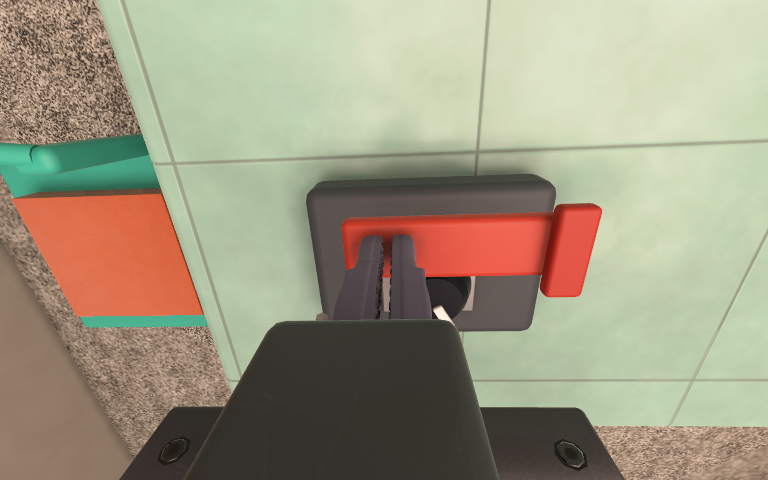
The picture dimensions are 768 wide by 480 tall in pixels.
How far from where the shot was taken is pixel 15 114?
1.015 m

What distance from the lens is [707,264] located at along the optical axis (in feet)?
1.083

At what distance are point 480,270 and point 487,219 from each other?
0.030 metres

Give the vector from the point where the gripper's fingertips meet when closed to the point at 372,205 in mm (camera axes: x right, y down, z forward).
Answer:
(-12, -35, 96)

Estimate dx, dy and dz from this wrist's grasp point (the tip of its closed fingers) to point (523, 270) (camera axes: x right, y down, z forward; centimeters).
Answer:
(7.6, 1.2, 0.2)

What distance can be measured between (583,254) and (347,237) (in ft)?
0.400

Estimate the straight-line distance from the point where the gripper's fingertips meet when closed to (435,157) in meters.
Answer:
0.159

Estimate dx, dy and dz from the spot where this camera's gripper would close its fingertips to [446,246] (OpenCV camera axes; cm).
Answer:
(3.2, -0.1, -0.2)

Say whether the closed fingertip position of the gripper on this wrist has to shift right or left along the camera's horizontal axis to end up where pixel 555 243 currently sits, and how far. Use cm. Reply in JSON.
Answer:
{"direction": "right", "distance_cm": 8.5}

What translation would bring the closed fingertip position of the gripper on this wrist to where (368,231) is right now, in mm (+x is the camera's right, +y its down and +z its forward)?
(-10, -9, -4)

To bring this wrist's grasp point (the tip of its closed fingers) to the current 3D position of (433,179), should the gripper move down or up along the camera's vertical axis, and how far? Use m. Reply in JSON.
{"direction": "up", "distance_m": 0.060}

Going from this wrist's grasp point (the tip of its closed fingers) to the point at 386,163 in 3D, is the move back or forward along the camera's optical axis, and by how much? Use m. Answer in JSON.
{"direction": "forward", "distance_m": 0.130}

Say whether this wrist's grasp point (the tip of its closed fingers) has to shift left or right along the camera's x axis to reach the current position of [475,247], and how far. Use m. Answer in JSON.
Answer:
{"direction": "right", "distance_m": 0.048}

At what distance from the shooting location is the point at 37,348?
52.04 inches

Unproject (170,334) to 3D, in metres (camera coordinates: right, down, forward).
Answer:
(-0.965, 0.427, 1.381)

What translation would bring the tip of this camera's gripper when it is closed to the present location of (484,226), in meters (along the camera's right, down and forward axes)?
(0.051, -0.012, -0.007)

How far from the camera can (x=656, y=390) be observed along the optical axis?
1.336 feet

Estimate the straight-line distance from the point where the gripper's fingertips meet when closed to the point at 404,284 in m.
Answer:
0.053

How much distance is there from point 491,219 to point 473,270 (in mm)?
31

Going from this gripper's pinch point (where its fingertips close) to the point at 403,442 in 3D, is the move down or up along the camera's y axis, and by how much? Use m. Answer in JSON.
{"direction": "down", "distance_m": 0.016}
